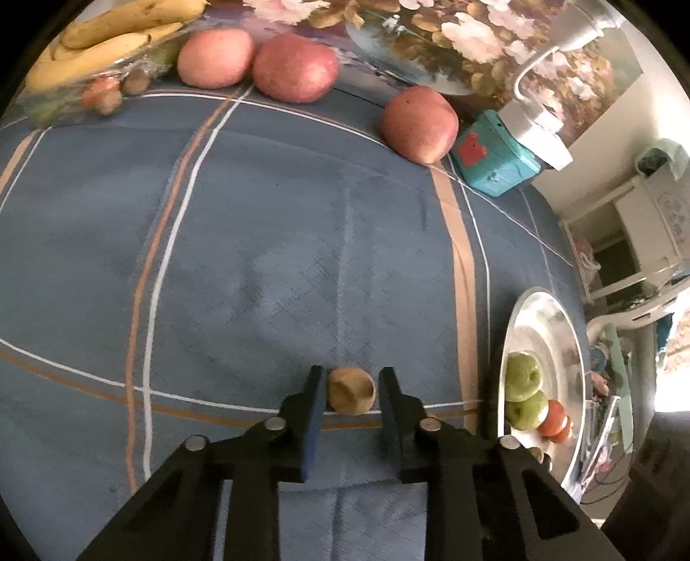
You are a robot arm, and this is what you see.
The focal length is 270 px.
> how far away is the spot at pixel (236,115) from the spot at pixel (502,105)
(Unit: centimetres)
The distance is about 31.4 centimetres.
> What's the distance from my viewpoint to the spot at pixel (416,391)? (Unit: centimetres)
Somewhere near 15.7 centimetres.
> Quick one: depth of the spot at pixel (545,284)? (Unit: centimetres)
The camera is 30.0 centimetres from the spot at pixel (545,284).
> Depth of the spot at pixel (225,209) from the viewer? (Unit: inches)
Depth: 5.3 inches.
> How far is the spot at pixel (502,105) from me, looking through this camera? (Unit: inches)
It's roughly 8.9 inches from the lens.
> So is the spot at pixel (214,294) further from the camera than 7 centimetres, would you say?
yes
